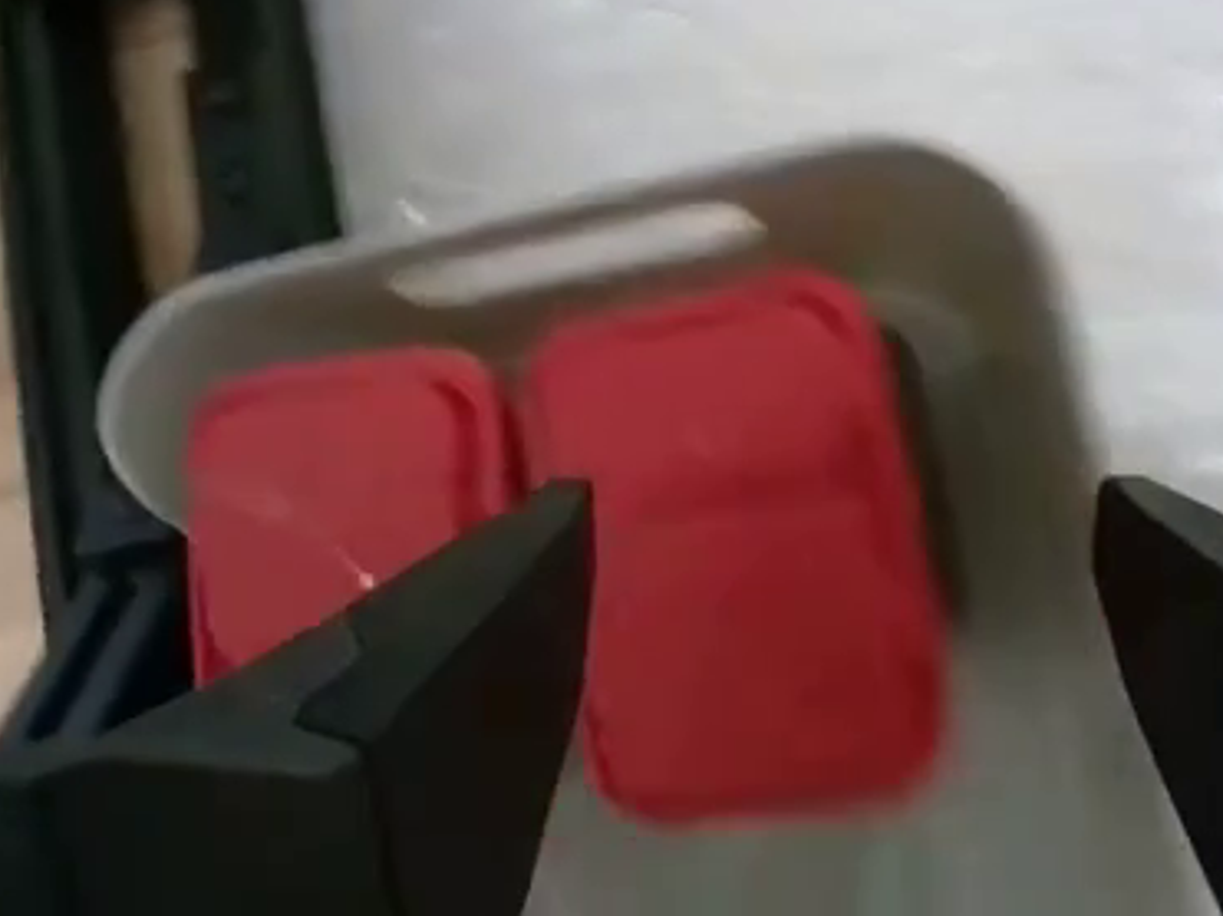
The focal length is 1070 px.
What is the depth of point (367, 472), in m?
0.14
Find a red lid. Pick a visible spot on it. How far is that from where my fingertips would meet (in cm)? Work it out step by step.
Where the fingertips would meet: pixel (849, 519), depth ≈ 11.0 cm
Red lid: pixel (710, 403), depth ≈ 13.7 cm
Forward = object depth - fingertip depth = 13.7 - 11.0 = 2.7 cm
Right of the fingertips ≈ -1.5 cm
Down from the fingertips ≈ -1.0 cm
Straight-line distance = √(forward² + right² + down²) = √(2.7² + (-1.5)² + (-1.0)²) = 3.2 cm
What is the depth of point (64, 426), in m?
0.23
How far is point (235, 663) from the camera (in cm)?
14.3
